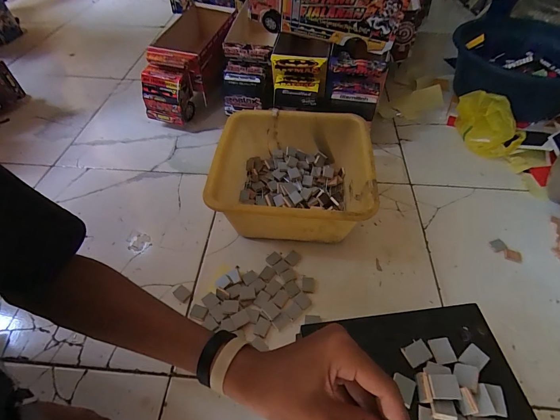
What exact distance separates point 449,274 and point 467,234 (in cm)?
9.8

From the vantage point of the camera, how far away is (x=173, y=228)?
1.950ft

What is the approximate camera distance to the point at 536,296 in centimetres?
50.0

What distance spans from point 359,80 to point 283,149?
21.8cm

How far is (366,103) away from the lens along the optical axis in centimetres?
65.7

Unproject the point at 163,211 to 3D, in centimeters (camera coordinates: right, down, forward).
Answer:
(-23.1, 0.3, 62.2)

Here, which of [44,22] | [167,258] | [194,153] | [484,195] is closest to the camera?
[167,258]

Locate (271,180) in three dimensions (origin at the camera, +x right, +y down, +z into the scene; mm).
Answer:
(-18, -59, 631)

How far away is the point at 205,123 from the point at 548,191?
777 mm

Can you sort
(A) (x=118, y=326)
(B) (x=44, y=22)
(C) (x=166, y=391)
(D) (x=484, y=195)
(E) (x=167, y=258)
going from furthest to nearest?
(B) (x=44, y=22) → (D) (x=484, y=195) → (E) (x=167, y=258) → (C) (x=166, y=391) → (A) (x=118, y=326)

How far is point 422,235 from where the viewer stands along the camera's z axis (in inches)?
22.73

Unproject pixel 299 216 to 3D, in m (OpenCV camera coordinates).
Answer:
(0.029, 0.010, 0.458)

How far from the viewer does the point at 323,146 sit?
0.653 meters

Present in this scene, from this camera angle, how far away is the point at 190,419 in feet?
1.316

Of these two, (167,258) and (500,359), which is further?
(167,258)

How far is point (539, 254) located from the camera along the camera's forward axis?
544mm

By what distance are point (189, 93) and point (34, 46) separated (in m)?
0.954

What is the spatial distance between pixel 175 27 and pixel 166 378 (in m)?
1.317

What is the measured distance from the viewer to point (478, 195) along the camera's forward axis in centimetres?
63.6

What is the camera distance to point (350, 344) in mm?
248

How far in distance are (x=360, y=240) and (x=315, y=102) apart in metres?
0.330

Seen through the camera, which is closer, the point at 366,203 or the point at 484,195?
the point at 366,203
